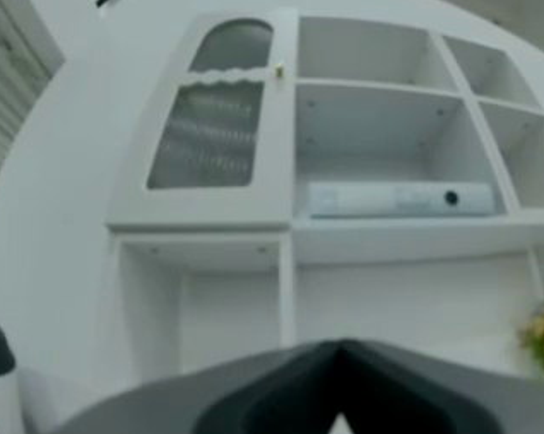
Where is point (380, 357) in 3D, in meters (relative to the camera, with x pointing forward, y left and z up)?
(0.084, -0.039, -0.054)

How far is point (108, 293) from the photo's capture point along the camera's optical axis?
36.9cm

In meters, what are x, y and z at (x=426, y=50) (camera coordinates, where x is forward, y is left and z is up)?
(0.592, -0.435, 0.508)

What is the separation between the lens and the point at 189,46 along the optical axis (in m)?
0.572

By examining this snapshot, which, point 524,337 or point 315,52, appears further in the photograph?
point 315,52

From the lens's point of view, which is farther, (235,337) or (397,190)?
(235,337)

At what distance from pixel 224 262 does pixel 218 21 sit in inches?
24.74

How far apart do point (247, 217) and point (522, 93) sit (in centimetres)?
84.6

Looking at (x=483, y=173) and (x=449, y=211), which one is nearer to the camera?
(x=449, y=211)

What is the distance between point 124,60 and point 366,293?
4.546 ft

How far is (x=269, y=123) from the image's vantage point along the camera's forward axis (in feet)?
1.417

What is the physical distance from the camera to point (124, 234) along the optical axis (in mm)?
398

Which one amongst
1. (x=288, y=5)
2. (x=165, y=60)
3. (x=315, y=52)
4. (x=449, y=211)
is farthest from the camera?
(x=288, y=5)

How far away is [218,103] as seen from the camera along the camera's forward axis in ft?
1.562

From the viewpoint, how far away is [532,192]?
0.485m

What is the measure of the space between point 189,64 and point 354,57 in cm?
49.7

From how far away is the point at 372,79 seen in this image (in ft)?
2.500

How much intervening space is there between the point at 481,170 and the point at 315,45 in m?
0.594

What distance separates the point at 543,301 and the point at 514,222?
40.8 cm

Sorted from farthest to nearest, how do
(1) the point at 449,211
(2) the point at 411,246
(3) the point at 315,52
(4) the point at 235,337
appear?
(3) the point at 315,52 > (4) the point at 235,337 > (2) the point at 411,246 > (1) the point at 449,211

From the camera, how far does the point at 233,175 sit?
402 millimetres

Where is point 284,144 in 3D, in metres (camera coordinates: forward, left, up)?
(0.410, -0.018, 0.117)

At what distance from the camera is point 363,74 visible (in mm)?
752
